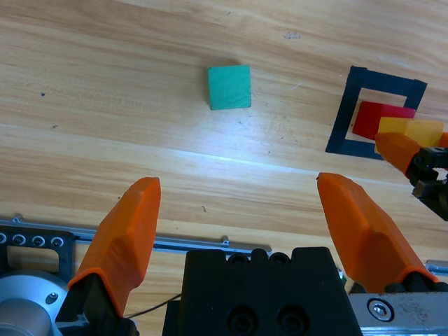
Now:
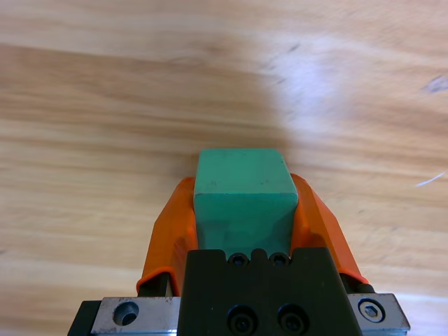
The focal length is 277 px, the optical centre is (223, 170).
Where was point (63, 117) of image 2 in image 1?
[118, 36]
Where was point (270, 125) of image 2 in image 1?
[219, 49]
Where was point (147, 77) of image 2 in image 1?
[164, 20]
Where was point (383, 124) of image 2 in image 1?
[270, 53]
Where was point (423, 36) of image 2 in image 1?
[279, 13]
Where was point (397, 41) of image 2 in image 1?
[270, 14]
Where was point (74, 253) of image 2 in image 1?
[102, 129]
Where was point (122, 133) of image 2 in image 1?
[147, 48]
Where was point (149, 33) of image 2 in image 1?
out of view
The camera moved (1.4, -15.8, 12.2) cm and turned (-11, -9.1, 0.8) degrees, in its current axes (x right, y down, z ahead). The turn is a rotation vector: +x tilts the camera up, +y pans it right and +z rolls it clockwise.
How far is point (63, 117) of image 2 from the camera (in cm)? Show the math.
Match in image 1: (118, 36)
Lens distortion: small
With the camera's turn undone = (118, 36) rotated by (11, 9.1, -0.8) degrees = (154, -27)
Shift in y = -27 - 117 = -144 px
Pixels from centre = -27 - 170 = -197 px
Depth = (focal length * move down - pixels from centre * move ahead) / shift = (277 * (-15.8) - (-197) * 12.2) / (-144) = (-4376.6 - (-2403.4)) / (-144) = -1973.2 / (-144) = 13.7 cm
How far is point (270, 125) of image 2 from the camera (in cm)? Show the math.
Match in image 1: (219, 49)
Lens distortion: small
With the camera's turn undone = (219, 49) rotated by (11, 9.1, -0.8) degrees = (263, -23)
Shift in y = -23 - 125 = -148 px
Pixels from centre = -23 - 170 = -193 px
Depth = (focal length * move down - pixels from centre * move ahead) / shift = (277 * (-15.8) - (-193) * 12.2) / (-148) = (-4376.6 - (-2354.6)) / (-148) = -2022 / (-148) = 13.7 cm
